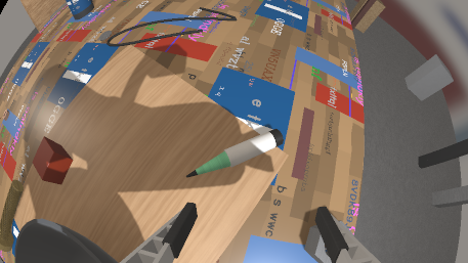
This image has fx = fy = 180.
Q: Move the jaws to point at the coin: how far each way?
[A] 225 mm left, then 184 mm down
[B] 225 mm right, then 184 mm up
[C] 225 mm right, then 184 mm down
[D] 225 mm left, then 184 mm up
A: D
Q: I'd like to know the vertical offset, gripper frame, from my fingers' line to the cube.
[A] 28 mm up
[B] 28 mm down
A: A
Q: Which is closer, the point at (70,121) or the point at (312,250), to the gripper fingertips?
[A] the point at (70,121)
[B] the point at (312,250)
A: B
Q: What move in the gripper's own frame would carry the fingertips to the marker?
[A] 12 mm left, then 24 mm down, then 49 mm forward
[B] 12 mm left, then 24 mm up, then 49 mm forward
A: B
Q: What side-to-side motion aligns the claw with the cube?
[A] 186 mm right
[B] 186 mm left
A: B
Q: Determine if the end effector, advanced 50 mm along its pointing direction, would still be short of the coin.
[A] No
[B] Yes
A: B
